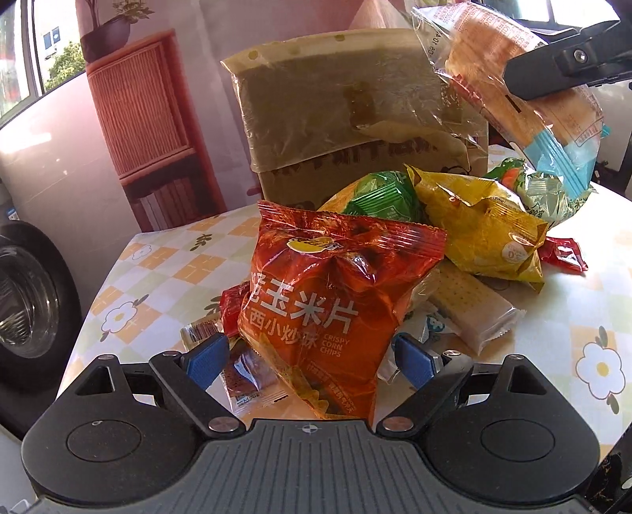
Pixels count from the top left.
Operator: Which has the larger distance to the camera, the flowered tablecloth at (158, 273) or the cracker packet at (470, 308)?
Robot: flowered tablecloth
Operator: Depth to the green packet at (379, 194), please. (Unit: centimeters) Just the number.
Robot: 21.3
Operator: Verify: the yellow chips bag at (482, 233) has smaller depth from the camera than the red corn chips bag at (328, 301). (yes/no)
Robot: No
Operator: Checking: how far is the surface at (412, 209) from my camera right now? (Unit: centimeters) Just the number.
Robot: 21.0
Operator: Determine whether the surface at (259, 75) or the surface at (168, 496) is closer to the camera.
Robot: surface at (168, 496)
